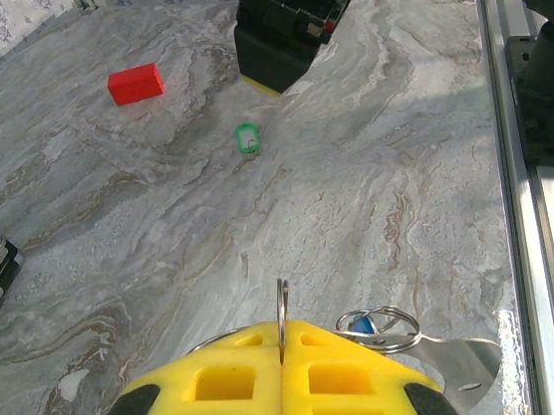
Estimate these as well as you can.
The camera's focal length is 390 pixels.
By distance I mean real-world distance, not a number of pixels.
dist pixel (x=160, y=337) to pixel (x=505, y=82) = 0.416 meters
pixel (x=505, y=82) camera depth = 0.407 meters
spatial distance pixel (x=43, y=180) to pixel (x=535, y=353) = 0.463 meters
